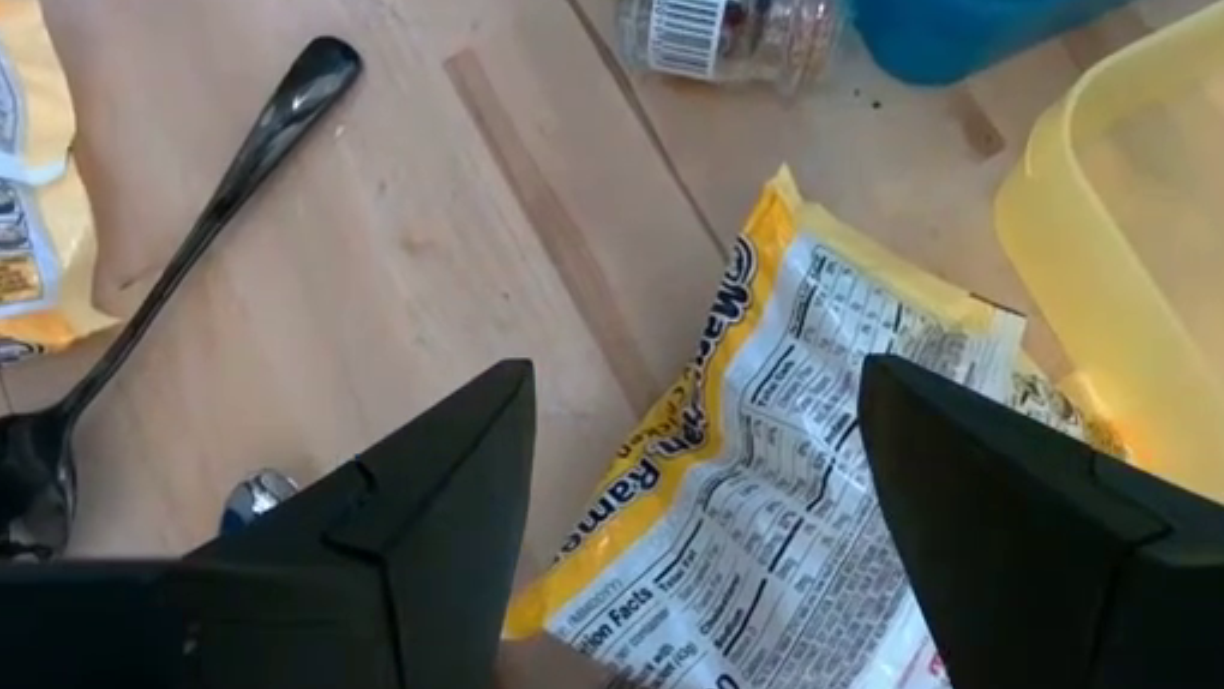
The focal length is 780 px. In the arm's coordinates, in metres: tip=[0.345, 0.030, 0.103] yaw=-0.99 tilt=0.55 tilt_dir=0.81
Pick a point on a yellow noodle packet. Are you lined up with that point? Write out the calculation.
Yellow noodle packet: pixel (800, 488)
Where the gripper would land: (729, 404)
Gap right in the picture ~ 0.015 m
Gap up in the picture ~ -0.018 m
Picture right, in the arm's axes = (cos(yaw), sin(yaw)) = (cos(-0.99), sin(-0.99)) = (0.549, -0.836)
Picture up, in the arm's axes = (-sin(yaw), cos(yaw)) = (0.836, 0.549)
Move = gap right * picture right + gap up * picture up = 0.015 * (0.549, -0.836) + (-0.018) * (0.836, 0.549) = (-0.007, -0.022) m
Goal = tip + move = (0.345, 0.030) + (-0.007, -0.022) = (0.338, 0.008) m
Distance to move = sqrt((-0.007)**2 + (-0.022)**2) = 0.023 m
Lined up (within 0.02 m)? 0.023 >= 0.02, so no
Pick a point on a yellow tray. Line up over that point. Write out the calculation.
Yellow tray: pixel (1220, 250)
Where the gripper would land: (729, 404)
Gap right in the picture ~ 0.136 m
Gap up in the picture ~ 0.041 m
Picture right, in the arm's axes = (cos(yaw), sin(yaw)) = (cos(-0.99), sin(-0.99)) = (0.549, -0.836)
Picture up, in the arm's axes = (-sin(yaw), cos(yaw)) = (0.836, 0.549)
Move = gap right * picture right + gap up * picture up = 0.136 * (0.549, -0.836) + 0.041 * (0.836, 0.549) = (0.109, -0.091) m
Goal = tip + move = (0.345, 0.030) + (0.109, -0.091) = (0.454, -0.061) m
Distance to move = sqrt(0.109**2 + (-0.091)**2) = 0.142 m
Lined up to begin with (within 0.02 m)? 0.142 >= 0.02, so no
